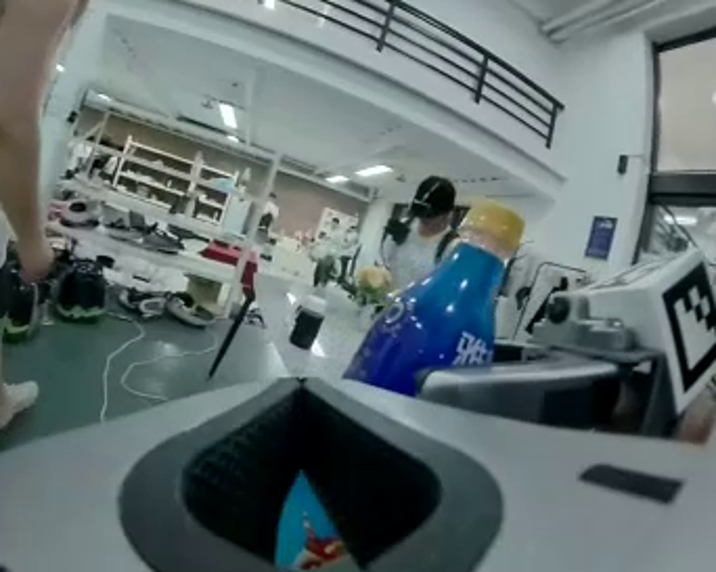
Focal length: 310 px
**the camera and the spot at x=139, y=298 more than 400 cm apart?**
no

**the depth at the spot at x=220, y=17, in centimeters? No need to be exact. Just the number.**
199

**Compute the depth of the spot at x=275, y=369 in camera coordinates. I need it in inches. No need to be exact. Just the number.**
92

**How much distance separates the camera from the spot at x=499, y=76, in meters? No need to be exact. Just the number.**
3.23

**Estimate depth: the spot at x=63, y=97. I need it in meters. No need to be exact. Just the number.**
1.69

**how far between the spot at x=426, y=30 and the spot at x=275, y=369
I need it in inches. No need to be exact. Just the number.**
147

